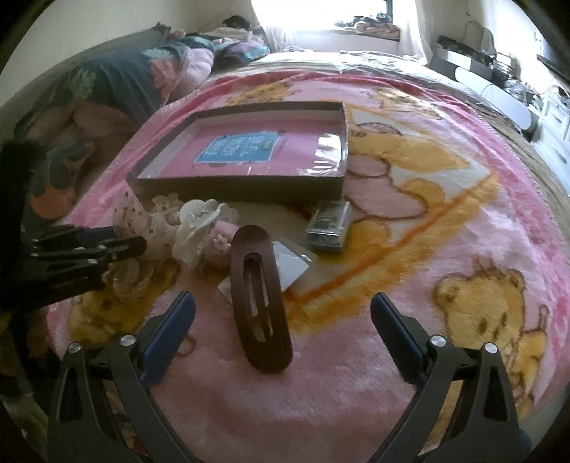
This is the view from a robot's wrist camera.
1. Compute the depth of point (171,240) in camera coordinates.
7.3 inches
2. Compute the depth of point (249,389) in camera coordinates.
4.7 inches
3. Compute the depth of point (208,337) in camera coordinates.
5.6 inches
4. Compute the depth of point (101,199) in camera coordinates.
12.0 inches
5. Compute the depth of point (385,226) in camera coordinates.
7.8 inches
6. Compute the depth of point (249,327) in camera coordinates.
5.1 inches
